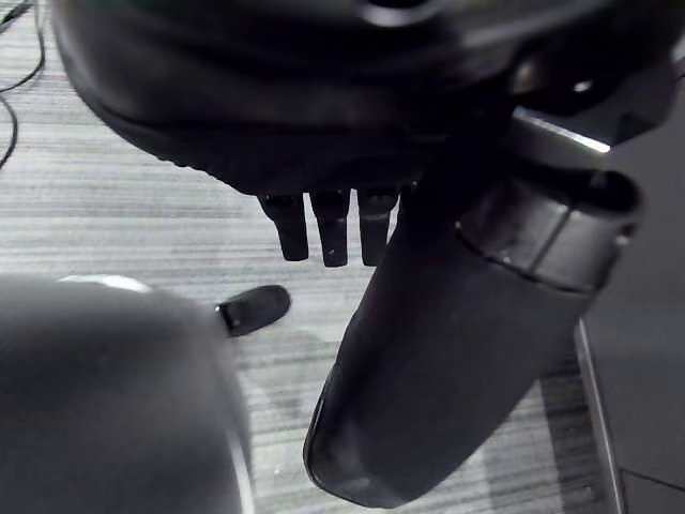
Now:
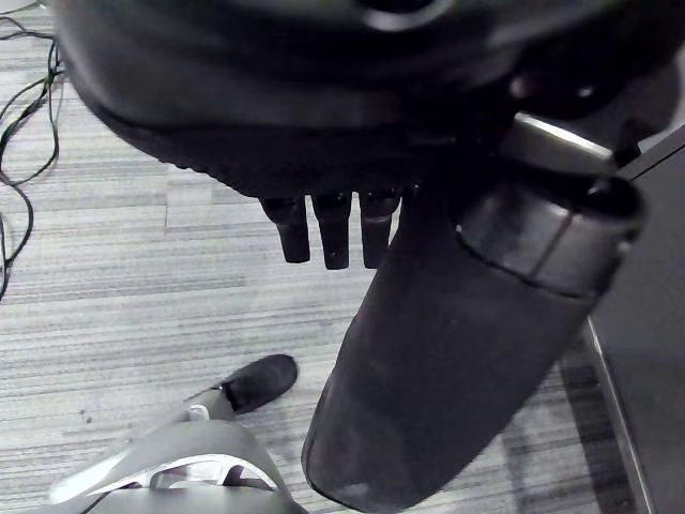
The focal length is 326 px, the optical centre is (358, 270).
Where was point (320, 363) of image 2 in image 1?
[312, 296]
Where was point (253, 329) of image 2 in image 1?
[248, 260]
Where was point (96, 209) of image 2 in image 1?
[86, 126]
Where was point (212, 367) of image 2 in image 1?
[207, 293]
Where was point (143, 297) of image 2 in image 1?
[137, 219]
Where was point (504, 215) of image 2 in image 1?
on the gripper
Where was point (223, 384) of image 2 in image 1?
[219, 307]
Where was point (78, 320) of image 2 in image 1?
[67, 237]
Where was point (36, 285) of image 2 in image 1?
[22, 199]
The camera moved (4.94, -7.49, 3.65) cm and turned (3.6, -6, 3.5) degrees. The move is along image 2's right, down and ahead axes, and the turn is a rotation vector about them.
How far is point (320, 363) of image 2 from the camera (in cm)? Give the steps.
Match in image 1: (312, 296)
Lens distortion: small
Corrected for the turn = (312, 296) rotated by (-3.6, 6, -3.5) degrees = (349, 318)
Parallax in y = 318 - 363 = -45 px
Pixels from centre = 318 - 270 = 48 px
Depth = (focal length * move down - pixels from centre * move ahead) / parallax = (326 * (-7.49) - 48 * 3.65) / (-45) = (-2441.74 - 175.2) / (-45) = -2616.94 / (-45) = 58.2 cm
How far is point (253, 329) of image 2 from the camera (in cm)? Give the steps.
Match in image 1: (248, 260)
Lens distortion: small
Corrected for the turn = (248, 260) rotated by (-3.6, 6, -3.5) degrees = (285, 286)
Parallax in y = 286 - 329 = -43 px
Pixels from centre = 286 - 270 = 16 px
Depth = (focal length * move down - pixels from centre * move ahead) / parallax = (326 * (-7.49) - 16 * 3.65) / (-43) = (-2441.74 - 58.4) / (-43) = -2500.14 / (-43) = 58.1 cm
